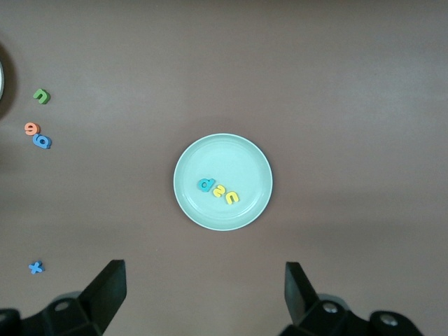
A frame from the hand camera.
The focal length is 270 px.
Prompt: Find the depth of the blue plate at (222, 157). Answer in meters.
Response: ~0.555 m

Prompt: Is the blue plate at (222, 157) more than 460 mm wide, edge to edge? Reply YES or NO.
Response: NO

